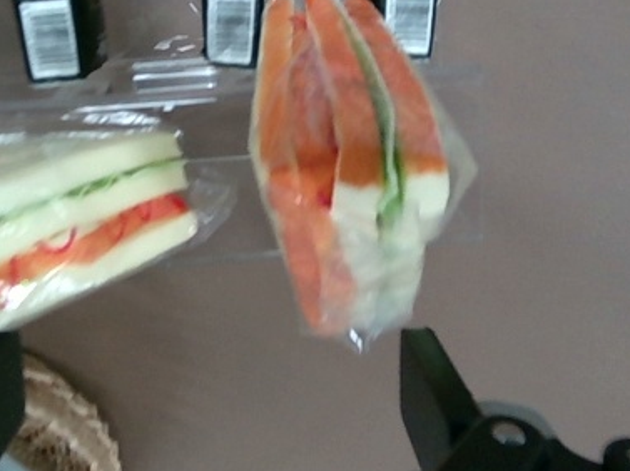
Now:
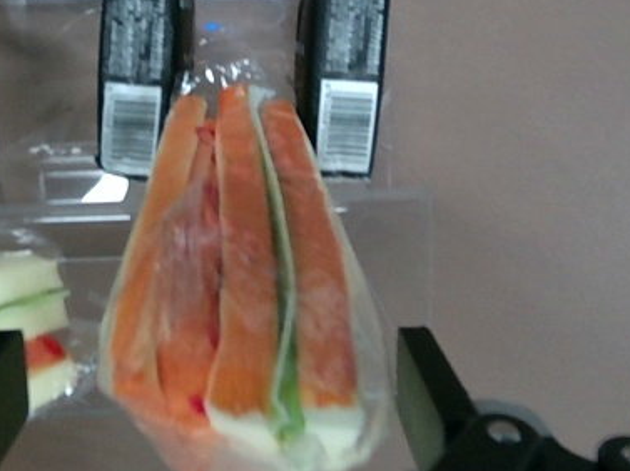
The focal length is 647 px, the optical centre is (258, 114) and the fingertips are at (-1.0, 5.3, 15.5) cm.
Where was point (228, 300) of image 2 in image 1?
[340, 122]
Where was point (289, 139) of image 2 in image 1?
[368, 18]
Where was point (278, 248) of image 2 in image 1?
[372, 84]
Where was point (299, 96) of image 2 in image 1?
out of view
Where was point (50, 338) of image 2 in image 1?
[176, 195]
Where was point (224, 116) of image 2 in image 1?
[312, 5]
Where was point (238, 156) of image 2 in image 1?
[329, 31]
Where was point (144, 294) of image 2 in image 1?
[278, 123]
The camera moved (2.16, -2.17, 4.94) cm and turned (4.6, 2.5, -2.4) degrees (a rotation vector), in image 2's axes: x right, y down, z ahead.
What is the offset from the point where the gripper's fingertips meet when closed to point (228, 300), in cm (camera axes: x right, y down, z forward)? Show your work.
In image 1: (340, 122)
Lens distortion: small
Corrected for the turn = (340, 122) rotated by (-4.6, -2.5, 2.4) degrees = (310, 177)
Shift in y = 177 - 300 = -123 px
Pixels from centre = 177 - 114 = 63 px
Depth = (focal length · move down - pixels from centre · move ahead) / shift = (647 · (-2.17) - 63 · 4.94) / (-123) = (-1403.99 - 311.22) / (-123) = -1715.21 / (-123) = 13.9 cm
Right of the camera = (x - centre x) · depth / focal length = (228 - 258) · 13.9 / 647 = -0.6 cm
Down from the camera = (y - centre y) · depth / focal length = (300 - 114) · 13.9 / 647 = 4.0 cm
From the fingertips = (right, down, depth) - fingertips = (-0.6, 4.0, 13.9) - (-1.0, 5.3, 15.5) = (0.4, -1.3, -1.6) cm
Between the fingers? maybe
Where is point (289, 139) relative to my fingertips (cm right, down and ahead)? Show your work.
In image 1: (368, 18)
Lens distortion: small
Corrected for the turn = (368, 18) rotated by (-4.6, -2.5, 2.4) degrees = (341, 75)
Shift in y = 75 - 139 = -64 px
Pixels from centre = 75 - 114 = -39 px
Depth = (focal length · move down - pixels from centre · move ahead) / shift = (647 · (-2.17) - (-39) · 4.94) / (-64) = (-1403.99 - (-192.66)) / (-64) = -1211.33 / (-64) = 18.9 cm
Right of the camera = (x - centre x) · depth / focal length = (289 - 258) · 18.9 / 647 = 0.9 cm
Down from the camera = (y - centre y) · depth / focal length = (139 - 114) · 18.9 / 647 = 0.7 cm
From the fingertips = (right, down, depth) - fingertips = (0.9, 0.7, 18.9) - (-1.0, 5.3, 15.5) = (1.9, -4.6, 3.4) cm
Between the fingers? no
